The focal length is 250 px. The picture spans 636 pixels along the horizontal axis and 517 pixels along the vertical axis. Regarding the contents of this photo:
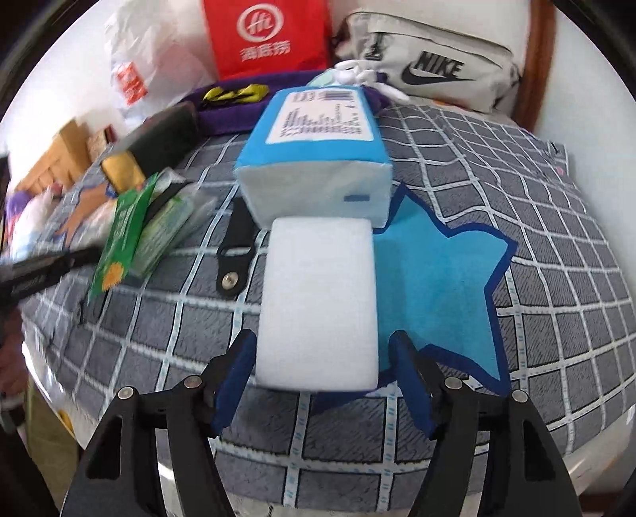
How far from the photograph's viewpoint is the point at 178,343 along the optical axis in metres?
0.12

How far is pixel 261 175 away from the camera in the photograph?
12.6 cm

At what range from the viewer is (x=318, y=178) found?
0.13 meters

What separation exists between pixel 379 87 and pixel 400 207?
212 millimetres

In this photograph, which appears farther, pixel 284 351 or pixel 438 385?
pixel 284 351

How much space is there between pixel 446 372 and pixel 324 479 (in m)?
0.08

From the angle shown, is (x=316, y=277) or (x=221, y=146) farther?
(x=221, y=146)

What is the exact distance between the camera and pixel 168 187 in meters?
0.17

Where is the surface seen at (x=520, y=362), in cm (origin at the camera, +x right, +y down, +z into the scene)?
(11.5, 5.4, 10.1)

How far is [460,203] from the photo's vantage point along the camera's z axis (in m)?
0.17

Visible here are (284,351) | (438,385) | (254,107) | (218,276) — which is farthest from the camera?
(254,107)

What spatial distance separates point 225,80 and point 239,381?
1.801ft

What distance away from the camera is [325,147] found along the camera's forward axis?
124 millimetres

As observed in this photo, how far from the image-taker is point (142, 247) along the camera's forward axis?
13.9 cm

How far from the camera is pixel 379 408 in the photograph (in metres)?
0.10

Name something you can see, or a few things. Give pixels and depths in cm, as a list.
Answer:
- black strap [235, 247]: 15.8 cm
- white soft block [318, 302]: 10.9 cm
- blue tissue pack [314, 159]: 11.9 cm

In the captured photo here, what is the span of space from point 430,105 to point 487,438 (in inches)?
17.27

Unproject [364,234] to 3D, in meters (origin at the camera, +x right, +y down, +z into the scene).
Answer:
(0.021, -0.019, 0.123)
